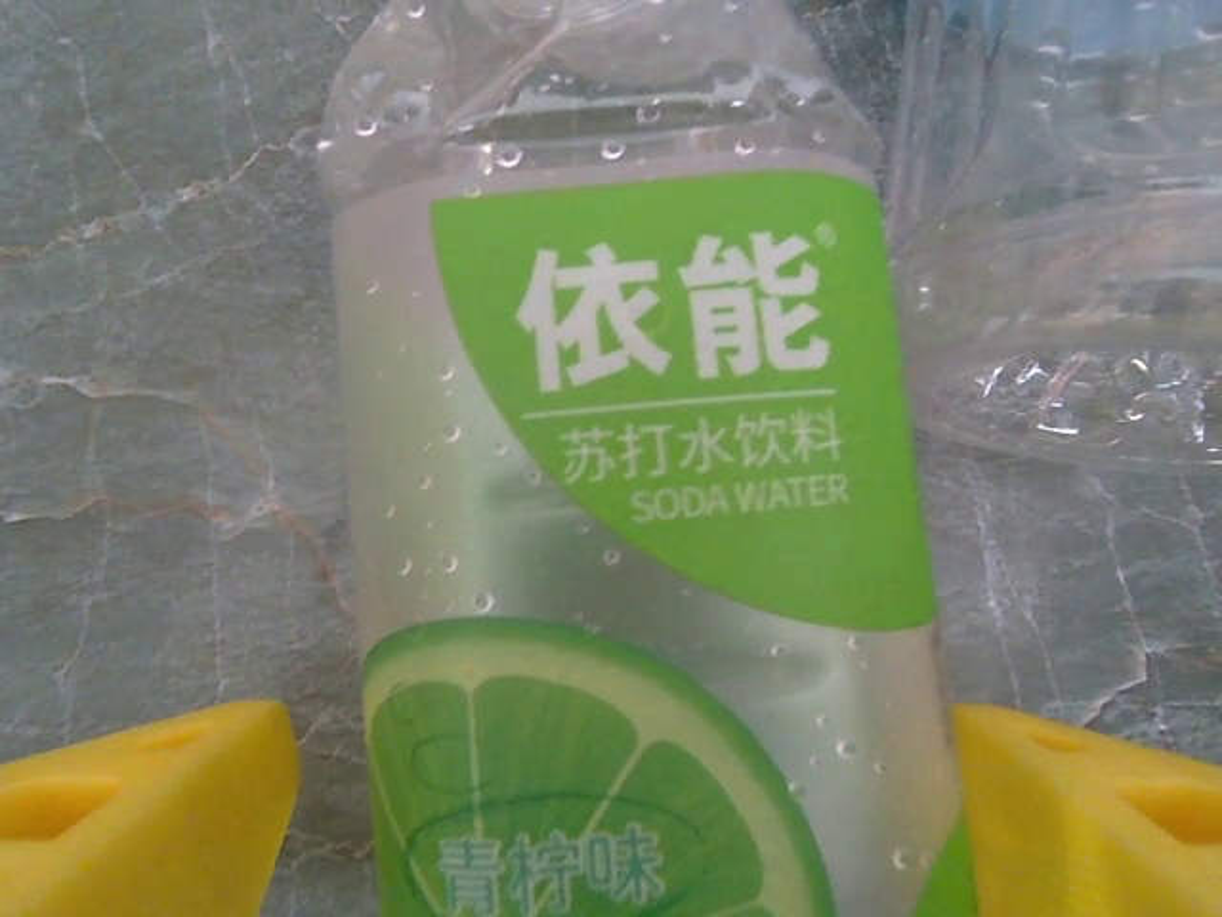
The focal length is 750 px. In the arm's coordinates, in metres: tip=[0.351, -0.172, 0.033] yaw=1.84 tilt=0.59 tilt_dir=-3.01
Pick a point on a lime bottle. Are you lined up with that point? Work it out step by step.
Lime bottle: pixel (646, 587)
Going straight down, the gripper lands at: (611, 738)
Error right in the image ~ 0.000 m
Error up in the image ~ 0.020 m
Image right, in the arm's axes = (cos(yaw), sin(yaw)) = (cos(1.84), sin(1.84)) = (-0.266, 0.964)
Image up, in the arm's axes = (-sin(yaw), cos(yaw)) = (-0.964, -0.266)
Move = error right * image right + error up * image up = 0.000 * (-0.266, 0.964) + 0.020 * (-0.964, -0.266) = (-0.019, -0.005) m
New position = tip + move = (0.351, -0.172) + (-0.019, -0.005) = (0.332, -0.177) m
Distance to move = sqrt((-0.019)**2 + (-0.005)**2) = 0.01965 m
Lined up (within 0.02 m)? 0.01965 < 0.02, so yes
